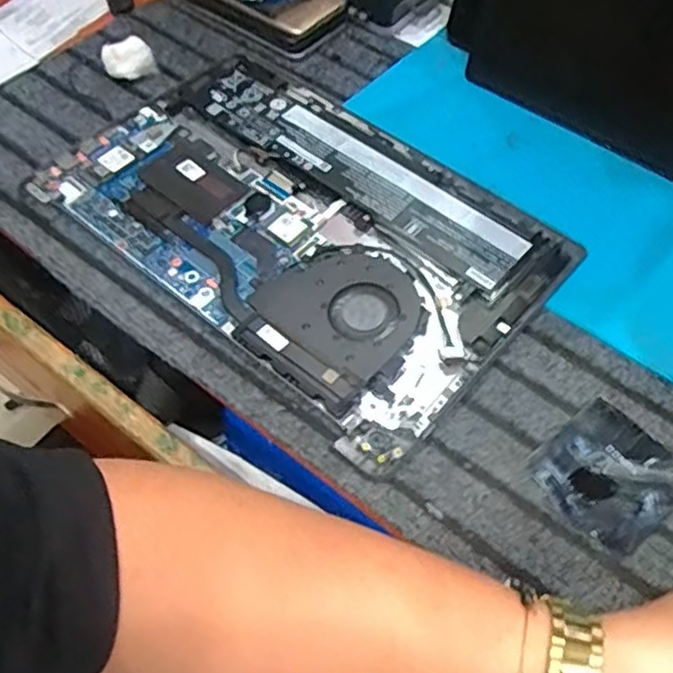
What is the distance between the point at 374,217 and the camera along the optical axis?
0.510 m

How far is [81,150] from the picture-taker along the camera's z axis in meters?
0.565

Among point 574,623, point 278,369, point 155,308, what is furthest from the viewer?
point 155,308

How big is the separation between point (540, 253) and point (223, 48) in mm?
355

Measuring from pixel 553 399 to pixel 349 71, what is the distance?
1.194 feet

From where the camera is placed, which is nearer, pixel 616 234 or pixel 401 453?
pixel 401 453

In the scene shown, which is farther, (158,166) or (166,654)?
(158,166)

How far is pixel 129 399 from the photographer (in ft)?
1.503

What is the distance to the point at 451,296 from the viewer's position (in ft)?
1.542

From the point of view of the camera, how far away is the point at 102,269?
20.08 inches

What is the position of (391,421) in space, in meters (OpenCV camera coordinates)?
(0.035, 0.052, 0.421)

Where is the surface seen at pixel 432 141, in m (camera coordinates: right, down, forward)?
(0.082, -0.163, 0.584)

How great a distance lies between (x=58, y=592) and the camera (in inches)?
10.93

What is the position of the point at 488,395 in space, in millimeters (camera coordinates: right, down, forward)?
(97, 38, 432)

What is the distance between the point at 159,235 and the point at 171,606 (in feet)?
0.983

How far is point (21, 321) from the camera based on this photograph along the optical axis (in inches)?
19.41

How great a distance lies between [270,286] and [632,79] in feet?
1.256

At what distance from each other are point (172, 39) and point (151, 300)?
0.299m

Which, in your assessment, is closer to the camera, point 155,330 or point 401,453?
point 401,453

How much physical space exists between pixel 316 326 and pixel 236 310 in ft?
0.200

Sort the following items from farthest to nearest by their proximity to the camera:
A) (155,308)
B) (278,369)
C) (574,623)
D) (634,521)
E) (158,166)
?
(158,166)
(155,308)
(278,369)
(634,521)
(574,623)

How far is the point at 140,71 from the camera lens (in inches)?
24.27

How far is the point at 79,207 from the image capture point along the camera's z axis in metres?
0.533
